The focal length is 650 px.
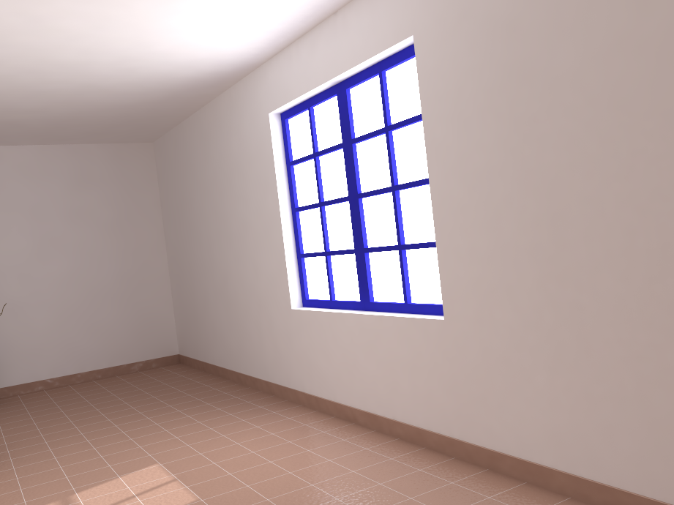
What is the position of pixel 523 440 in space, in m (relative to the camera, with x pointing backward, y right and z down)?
(-2.89, 0.83, 0.84)

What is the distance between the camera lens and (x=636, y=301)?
2.34 metres

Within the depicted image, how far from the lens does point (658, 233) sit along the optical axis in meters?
2.24

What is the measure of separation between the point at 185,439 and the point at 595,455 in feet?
8.57

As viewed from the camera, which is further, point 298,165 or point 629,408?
point 298,165

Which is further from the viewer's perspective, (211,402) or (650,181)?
(211,402)

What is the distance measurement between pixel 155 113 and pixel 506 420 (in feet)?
14.1

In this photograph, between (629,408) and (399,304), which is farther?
(399,304)

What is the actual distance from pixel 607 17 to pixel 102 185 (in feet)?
19.1

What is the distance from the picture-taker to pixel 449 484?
9.72ft

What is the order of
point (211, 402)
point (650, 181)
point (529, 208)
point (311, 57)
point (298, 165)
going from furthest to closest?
point (211, 402) > point (298, 165) > point (311, 57) > point (529, 208) > point (650, 181)

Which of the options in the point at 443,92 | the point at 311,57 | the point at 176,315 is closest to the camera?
the point at 443,92

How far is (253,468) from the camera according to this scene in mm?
3486

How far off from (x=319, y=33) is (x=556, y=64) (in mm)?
1865

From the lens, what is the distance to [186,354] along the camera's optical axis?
707cm

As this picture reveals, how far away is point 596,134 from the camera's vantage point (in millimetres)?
2413

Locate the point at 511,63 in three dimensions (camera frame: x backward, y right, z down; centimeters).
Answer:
(-273, 73, -79)

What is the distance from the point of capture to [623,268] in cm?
237

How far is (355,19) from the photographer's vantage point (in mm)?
3661

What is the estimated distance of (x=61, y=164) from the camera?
6.79m

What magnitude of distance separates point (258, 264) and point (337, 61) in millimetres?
1894

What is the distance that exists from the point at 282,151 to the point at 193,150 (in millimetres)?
1724

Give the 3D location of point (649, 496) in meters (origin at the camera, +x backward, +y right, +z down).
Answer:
(-2.37, 1.15, 0.90)
